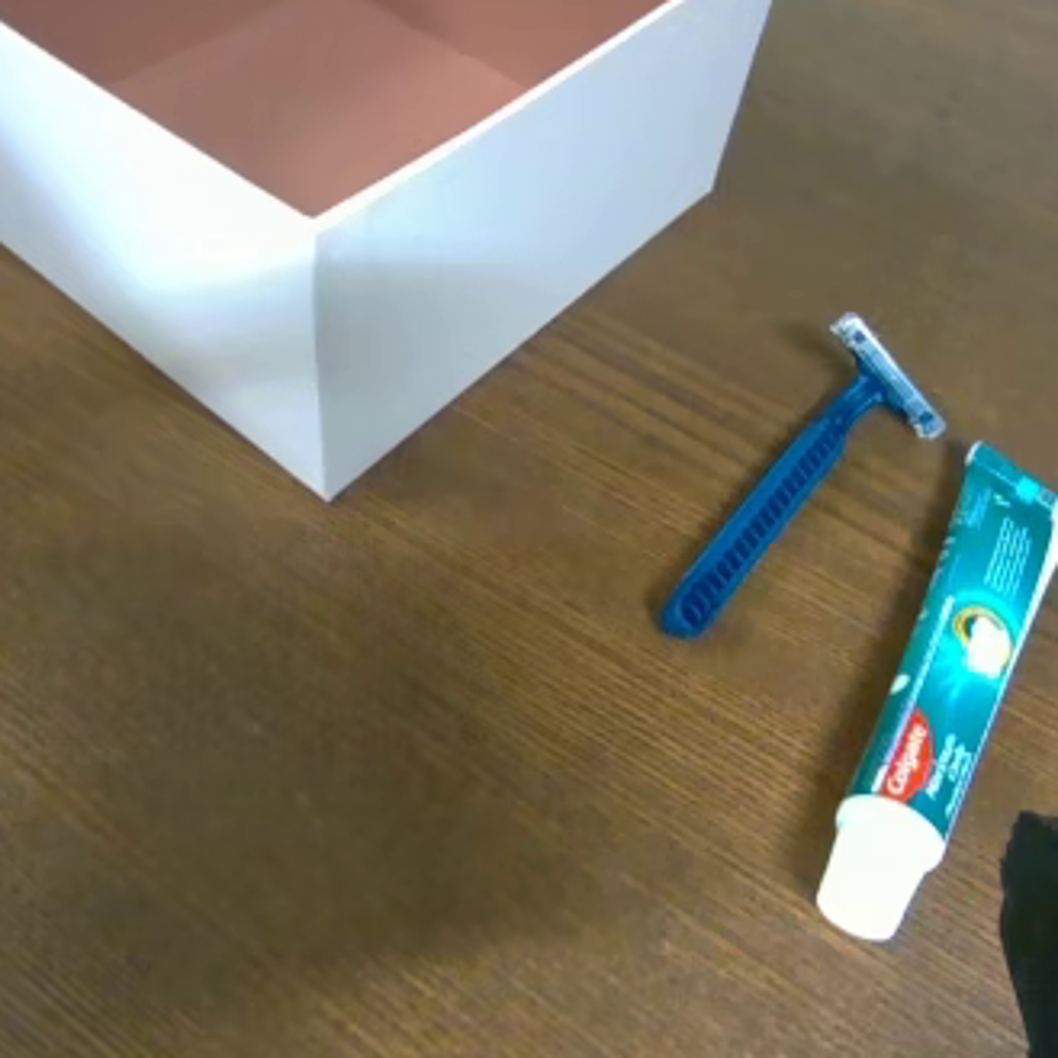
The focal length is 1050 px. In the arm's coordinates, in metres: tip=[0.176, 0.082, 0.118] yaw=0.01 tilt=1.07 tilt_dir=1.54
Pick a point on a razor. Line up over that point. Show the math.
Razor: at (776, 500)
Spot straight below the gripper: below the picture
Offset right in the picture ≈ 0.096 m
Offset up in the picture ≈ 0.142 m
Picture right, in the arm's axes = (cos(yaw), sin(yaw)) = (cos(0.01), sin(0.01)) = (1.000, 0.010)
Picture up, in the arm's axes = (-sin(yaw), cos(yaw)) = (-0.010, 1.000)
Move = offset right × picture right + offset up × picture up = 0.096 × (1.000, 0.010) + 0.142 × (-0.010, 1.000) = (0.095, 0.143) m
Target = tip + move = (0.176, 0.082) + (0.095, 0.143) = (0.271, 0.225) m
Distance to move = √(0.095² + 0.143²) = 0.172 m
Already lined up (within 0.02 m)? 0.172 ≥ 0.02, so no
